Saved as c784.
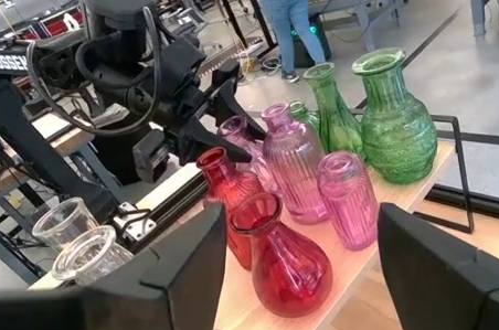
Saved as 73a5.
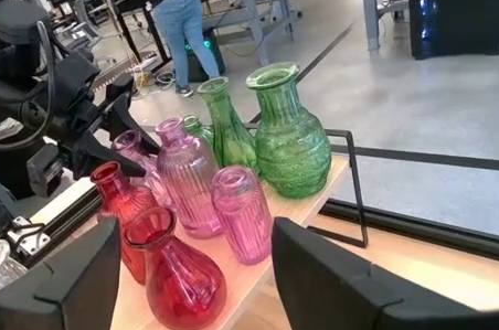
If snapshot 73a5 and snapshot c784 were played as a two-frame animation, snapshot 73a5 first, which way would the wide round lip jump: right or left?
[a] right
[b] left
a
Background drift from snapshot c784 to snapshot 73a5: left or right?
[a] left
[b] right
a
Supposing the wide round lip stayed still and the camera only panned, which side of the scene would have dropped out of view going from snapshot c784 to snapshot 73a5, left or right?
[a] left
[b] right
a
